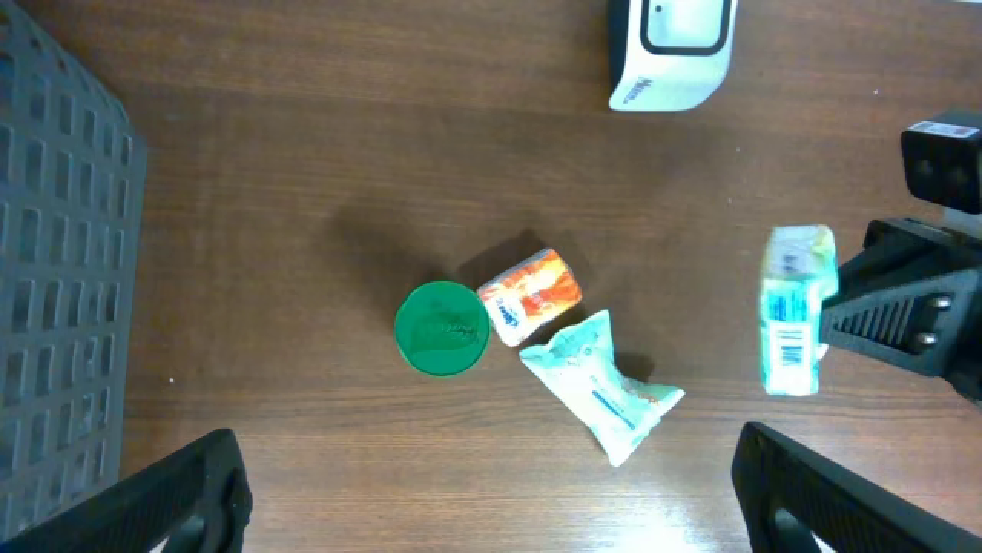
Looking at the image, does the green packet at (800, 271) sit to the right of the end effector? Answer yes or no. Yes
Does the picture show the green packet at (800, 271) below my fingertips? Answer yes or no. No
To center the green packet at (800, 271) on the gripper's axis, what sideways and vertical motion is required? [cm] Right: 14.3 cm, then down: 2.6 cm
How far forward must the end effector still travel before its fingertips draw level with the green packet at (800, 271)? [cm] 13.8 cm
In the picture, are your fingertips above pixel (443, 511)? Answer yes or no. Yes
